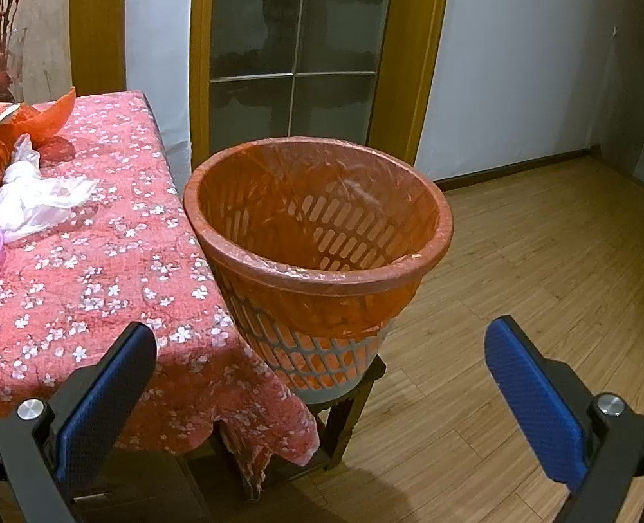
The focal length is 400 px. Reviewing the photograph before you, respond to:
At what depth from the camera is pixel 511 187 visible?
2263mm

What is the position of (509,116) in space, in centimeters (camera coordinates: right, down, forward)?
(111.6, -82.7, 205.4)

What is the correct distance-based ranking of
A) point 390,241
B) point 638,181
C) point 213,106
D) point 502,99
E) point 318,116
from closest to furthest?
point 390,241 < point 213,106 < point 318,116 < point 502,99 < point 638,181

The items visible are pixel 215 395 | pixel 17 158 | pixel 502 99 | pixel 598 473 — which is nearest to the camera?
pixel 598 473

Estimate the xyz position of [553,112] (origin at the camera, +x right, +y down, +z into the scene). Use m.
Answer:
(1.644, -1.000, 2.312)

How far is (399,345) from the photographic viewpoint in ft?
4.063

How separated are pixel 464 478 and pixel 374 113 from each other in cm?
161.6

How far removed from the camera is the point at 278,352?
0.401 metres

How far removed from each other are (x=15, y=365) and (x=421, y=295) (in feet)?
4.488

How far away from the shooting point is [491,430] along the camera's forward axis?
3.293ft

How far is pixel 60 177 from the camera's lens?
1.168 feet

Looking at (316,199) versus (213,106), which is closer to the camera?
(316,199)

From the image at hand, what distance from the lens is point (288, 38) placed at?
142.5cm

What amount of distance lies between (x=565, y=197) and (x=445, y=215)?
7.945 ft

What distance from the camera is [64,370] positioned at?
19.3 centimetres

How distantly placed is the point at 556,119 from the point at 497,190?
898 mm

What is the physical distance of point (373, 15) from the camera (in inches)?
60.60

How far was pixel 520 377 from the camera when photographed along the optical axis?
9.1cm

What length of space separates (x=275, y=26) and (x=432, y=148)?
95.4 centimetres

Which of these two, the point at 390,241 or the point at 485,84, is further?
the point at 485,84

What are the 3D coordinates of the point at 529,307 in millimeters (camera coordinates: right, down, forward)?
(824, 203, 1429)

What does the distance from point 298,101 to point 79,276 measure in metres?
1.562

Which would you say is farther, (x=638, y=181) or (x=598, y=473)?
(x=638, y=181)
